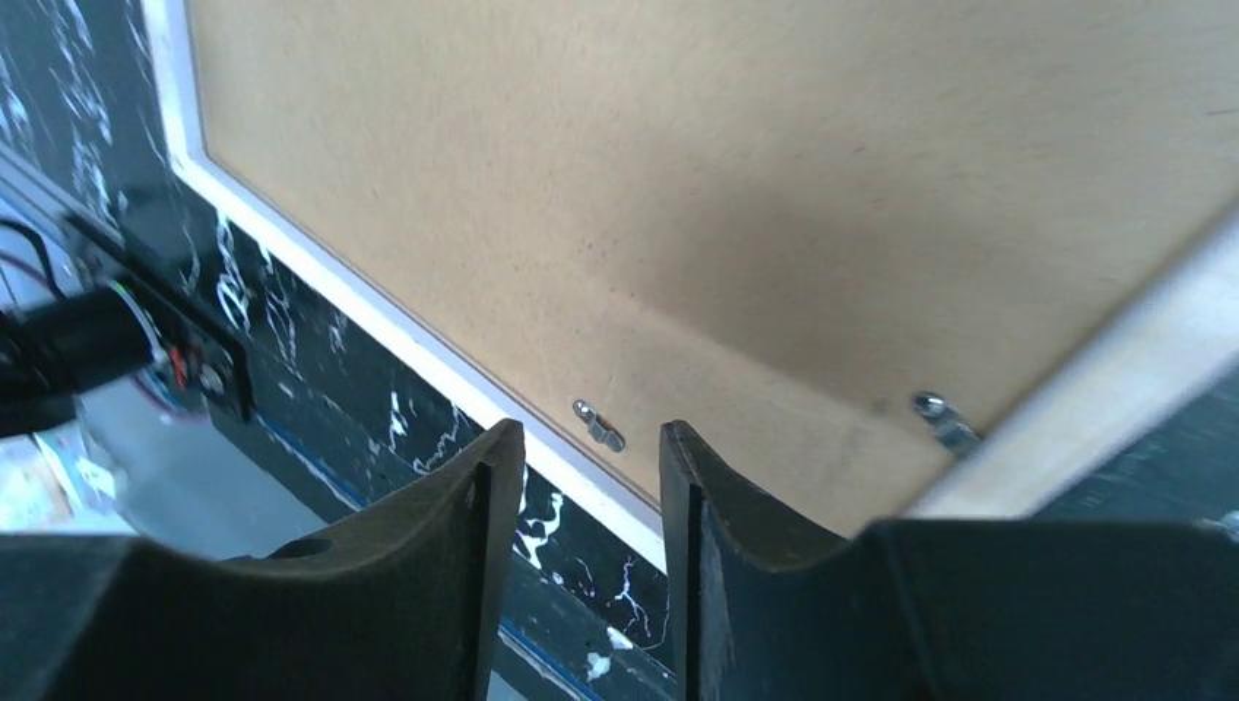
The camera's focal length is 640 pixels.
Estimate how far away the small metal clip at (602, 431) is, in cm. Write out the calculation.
Physical size ≈ 2.3 cm
Edge pixels: (573, 403), (621, 450)
Size in the image = √((621 − 573)² + (450 − 403)²) = 67 px
Distance = focal length × physical size ÷ size in the image = 640 × 2.3 ÷ 67 = 22.0 cm
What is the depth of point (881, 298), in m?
0.147
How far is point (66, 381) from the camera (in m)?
0.375
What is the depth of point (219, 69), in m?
0.248
